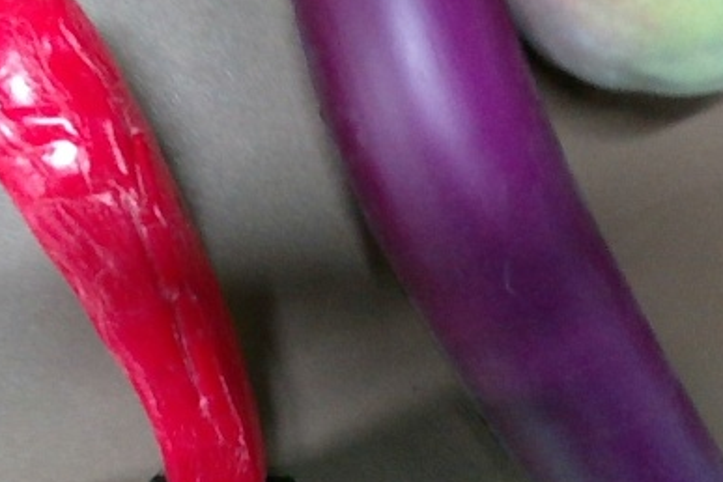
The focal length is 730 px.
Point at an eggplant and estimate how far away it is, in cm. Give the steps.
Position in the image: (486, 230)
Endpoints: (423, 314), (598, 229)
Span in the image = sqrt((598 - 423)^2 + (314 - 229)^2) = 195 px
Actual span: about 3.8 cm
Depth = focal length * actual span / span in the image = 730 * 3.8 / 195 = 14.2 cm
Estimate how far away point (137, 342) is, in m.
0.117
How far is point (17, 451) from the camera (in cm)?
15.9
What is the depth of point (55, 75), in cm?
10.3
